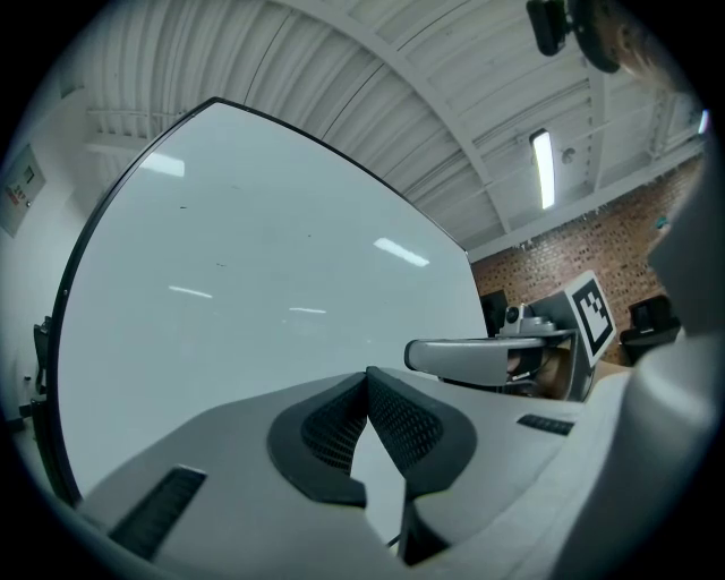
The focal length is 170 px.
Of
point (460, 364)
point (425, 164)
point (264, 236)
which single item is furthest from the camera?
point (425, 164)

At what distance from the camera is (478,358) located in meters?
0.10

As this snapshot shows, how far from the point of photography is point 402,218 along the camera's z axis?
441 mm

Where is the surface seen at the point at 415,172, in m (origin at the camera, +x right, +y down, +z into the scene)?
(0.530, -1.205, 1.519)

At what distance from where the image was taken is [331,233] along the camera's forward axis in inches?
10.22

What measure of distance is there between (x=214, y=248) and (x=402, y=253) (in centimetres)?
34.6

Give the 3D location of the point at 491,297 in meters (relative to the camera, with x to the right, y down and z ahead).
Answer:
(1.524, 0.095, 1.767)

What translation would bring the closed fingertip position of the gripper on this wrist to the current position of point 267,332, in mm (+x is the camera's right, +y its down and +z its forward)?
(-109, -8, 53)

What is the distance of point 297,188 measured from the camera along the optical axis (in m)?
0.24

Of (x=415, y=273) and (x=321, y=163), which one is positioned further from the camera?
(x=415, y=273)

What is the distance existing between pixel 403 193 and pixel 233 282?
2047mm

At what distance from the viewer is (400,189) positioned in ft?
5.69

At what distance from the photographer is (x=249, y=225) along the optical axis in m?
0.18

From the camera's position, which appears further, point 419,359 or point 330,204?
point 330,204

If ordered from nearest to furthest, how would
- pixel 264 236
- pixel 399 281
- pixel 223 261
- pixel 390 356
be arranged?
pixel 223 261 → pixel 264 236 → pixel 390 356 → pixel 399 281

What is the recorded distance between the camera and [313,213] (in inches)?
9.76

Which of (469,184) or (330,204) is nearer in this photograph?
(330,204)

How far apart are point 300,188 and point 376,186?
0.778 feet

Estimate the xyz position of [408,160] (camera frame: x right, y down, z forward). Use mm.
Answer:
(429, -1245, 1384)

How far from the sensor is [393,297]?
1.028 ft

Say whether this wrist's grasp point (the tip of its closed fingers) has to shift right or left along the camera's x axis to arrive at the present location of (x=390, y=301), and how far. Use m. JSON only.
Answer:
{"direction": "right", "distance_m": 0.040}

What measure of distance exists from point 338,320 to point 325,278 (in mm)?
60

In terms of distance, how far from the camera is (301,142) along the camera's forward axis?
0.28m

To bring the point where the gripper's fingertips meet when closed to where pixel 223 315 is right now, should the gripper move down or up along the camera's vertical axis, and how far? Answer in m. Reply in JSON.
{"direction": "up", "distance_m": 0.028}

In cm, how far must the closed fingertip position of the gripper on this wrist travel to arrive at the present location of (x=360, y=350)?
12.7

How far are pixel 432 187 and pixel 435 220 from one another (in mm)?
575

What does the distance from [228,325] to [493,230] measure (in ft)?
10.63
